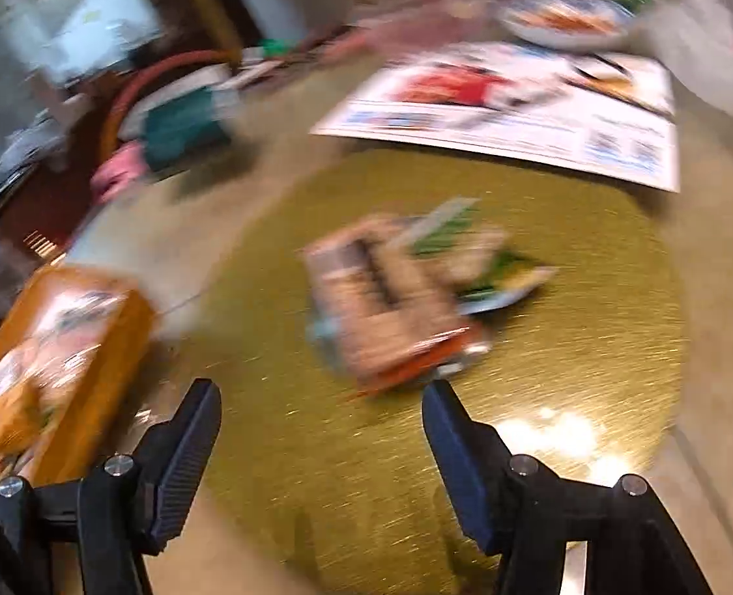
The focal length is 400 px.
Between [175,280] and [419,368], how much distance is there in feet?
0.879

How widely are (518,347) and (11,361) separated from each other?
431 mm

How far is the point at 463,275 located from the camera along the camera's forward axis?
0.622 feet

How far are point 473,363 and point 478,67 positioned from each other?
316 mm

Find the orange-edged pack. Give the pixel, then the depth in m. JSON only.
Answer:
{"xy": [391, 310], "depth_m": 0.192}

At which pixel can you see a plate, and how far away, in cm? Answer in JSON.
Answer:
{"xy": [561, 17], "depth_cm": 35.9}

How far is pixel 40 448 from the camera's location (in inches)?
7.00

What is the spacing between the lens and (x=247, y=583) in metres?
0.172

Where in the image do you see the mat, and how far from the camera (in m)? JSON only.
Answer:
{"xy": [554, 362], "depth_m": 0.178}

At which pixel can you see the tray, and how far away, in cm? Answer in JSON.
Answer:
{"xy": [66, 349], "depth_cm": 23.5}

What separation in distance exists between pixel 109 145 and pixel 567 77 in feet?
4.150

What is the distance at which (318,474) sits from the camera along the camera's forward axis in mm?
184

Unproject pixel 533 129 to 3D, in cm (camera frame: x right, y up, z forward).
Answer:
(13.1, 12.6, 26.9)

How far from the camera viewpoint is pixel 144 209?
0.474 m

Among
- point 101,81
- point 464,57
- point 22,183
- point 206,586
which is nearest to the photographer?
point 206,586

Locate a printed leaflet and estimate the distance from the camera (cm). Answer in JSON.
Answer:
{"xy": [522, 109], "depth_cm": 28.8}

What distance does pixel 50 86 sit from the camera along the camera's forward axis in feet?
2.769

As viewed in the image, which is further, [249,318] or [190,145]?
[190,145]

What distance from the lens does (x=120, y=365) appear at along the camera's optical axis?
23.5 cm

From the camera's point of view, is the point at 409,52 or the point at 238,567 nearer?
the point at 238,567

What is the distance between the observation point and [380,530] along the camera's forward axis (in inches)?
6.30

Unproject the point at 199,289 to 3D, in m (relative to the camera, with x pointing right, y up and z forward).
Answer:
(-0.144, 0.006, 0.326)
